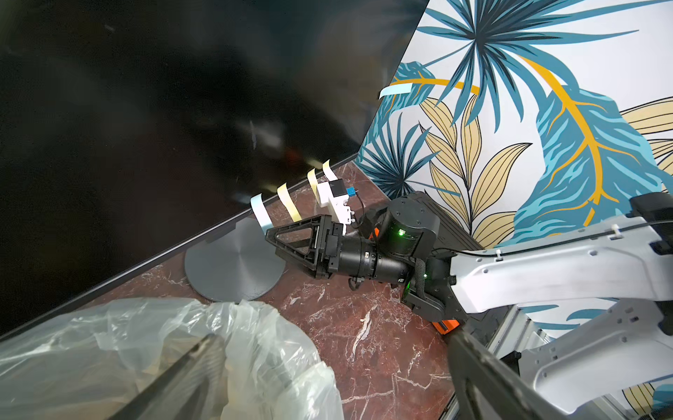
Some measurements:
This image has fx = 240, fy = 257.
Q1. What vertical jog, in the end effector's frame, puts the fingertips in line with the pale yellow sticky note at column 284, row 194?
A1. 7.7 cm down

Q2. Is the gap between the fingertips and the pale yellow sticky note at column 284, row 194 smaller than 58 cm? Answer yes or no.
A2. yes

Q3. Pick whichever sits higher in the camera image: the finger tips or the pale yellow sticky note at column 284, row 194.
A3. the pale yellow sticky note at column 284, row 194

